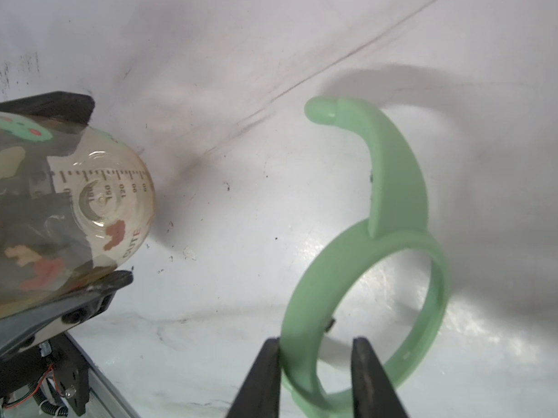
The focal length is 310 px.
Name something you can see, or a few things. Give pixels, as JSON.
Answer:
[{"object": "handle ring", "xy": [397, 187]}]

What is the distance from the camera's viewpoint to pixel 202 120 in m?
0.179

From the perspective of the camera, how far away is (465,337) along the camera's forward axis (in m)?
0.114

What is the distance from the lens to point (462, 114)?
0.316ft

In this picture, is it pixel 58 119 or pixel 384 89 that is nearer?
pixel 384 89

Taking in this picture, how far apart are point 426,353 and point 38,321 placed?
153 millimetres

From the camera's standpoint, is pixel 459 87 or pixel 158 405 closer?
pixel 459 87

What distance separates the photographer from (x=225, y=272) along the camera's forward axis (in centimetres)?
19.2

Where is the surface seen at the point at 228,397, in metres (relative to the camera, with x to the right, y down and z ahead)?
(-0.032, 0.114, 0.216)

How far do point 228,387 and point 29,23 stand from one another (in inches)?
14.43

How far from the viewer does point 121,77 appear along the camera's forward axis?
22.8 centimetres

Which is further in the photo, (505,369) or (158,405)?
(158,405)

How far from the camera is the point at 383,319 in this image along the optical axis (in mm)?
134

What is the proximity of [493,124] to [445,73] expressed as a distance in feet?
0.075

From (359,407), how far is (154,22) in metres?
0.215

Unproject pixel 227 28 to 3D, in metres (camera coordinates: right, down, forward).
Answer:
(-0.026, -0.087, 0.154)

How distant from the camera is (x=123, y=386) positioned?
0.325m

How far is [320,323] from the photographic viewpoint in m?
0.085
